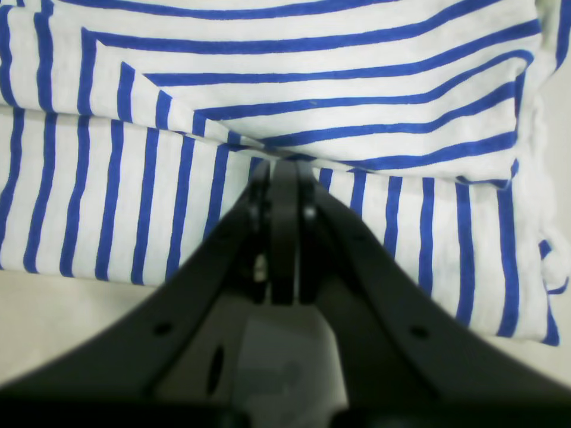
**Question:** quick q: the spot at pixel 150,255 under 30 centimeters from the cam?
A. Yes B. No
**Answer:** A.

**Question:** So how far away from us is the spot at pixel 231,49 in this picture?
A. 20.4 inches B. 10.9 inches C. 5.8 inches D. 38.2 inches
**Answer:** C.

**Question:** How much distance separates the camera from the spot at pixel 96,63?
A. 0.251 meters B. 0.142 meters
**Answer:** B.

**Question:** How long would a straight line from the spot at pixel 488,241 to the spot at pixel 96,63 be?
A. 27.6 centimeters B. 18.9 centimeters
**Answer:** B.

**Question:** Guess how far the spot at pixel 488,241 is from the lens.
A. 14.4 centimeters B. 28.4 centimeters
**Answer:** A.

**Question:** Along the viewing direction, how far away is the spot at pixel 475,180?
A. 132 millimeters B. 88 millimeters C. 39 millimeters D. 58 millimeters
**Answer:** A.

